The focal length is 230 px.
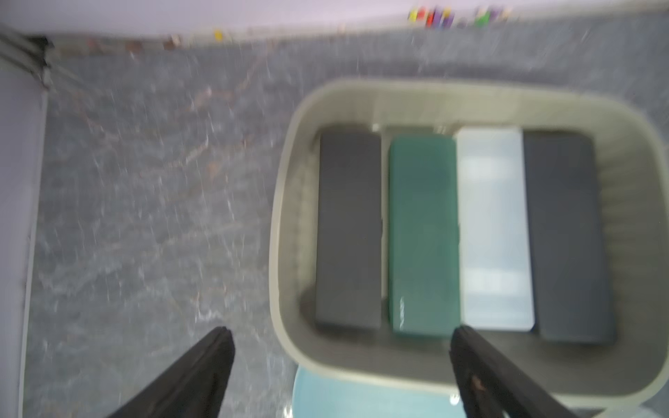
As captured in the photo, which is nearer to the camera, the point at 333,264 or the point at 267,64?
the point at 333,264

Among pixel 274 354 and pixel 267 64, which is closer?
pixel 274 354

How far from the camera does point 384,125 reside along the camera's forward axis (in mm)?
273

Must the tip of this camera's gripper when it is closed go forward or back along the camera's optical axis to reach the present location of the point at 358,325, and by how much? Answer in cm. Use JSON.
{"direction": "forward", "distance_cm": 13.4}

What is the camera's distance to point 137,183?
291mm

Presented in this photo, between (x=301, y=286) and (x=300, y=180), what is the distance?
112 mm

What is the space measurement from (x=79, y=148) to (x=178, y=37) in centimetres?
18.6

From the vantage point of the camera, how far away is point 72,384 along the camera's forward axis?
26.7 cm

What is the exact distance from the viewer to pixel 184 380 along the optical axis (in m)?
0.066

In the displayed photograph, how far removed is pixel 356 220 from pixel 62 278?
14.09 inches

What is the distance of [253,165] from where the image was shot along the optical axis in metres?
0.288

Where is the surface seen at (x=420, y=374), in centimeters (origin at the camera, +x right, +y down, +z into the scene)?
(7.5, 14.2, 21.1)

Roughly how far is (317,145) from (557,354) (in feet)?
1.030

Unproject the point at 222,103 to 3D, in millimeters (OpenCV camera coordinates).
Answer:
(-146, -122, 299)

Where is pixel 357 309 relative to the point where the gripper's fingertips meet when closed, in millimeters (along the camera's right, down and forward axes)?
(20, 44, 136)

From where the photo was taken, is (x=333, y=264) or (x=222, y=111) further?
(x=222, y=111)

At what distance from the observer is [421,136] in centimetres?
25.4

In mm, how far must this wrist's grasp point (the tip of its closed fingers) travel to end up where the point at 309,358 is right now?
130

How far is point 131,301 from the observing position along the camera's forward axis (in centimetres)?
27.5

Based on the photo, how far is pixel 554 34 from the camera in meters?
0.295

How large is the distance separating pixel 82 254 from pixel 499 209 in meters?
0.483

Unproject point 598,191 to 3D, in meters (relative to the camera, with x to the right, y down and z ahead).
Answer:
(0.265, -0.014, 0.237)

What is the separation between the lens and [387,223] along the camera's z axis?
0.248 metres

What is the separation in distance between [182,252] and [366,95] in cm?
26.7

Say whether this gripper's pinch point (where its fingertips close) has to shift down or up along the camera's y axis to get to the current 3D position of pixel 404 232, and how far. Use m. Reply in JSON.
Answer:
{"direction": "up", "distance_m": 0.026}
